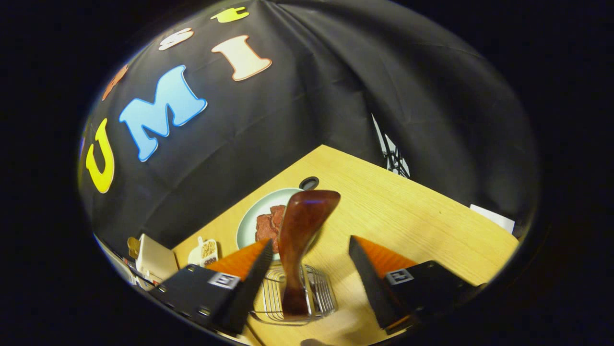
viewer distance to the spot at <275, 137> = 528 millimetres
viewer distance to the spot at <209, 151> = 441 millimetres
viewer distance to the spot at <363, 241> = 124 millimetres
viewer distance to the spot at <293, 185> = 399 millimetres
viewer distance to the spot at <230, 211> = 426 millimetres
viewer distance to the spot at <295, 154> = 580 millimetres
